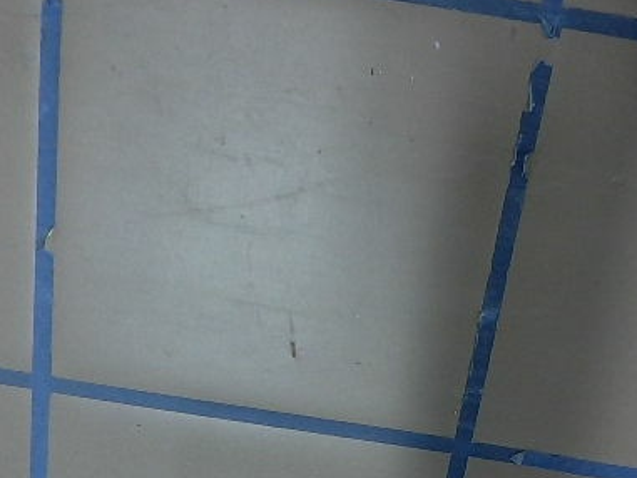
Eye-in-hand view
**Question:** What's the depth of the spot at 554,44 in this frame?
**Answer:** 0.365 meters

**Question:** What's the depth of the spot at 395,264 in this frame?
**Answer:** 0.406 meters

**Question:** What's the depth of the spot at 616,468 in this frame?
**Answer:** 0.425 meters

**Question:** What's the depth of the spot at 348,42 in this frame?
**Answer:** 0.377 meters

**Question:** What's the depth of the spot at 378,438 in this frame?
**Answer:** 0.437 meters

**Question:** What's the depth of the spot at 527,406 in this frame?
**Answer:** 0.421 meters

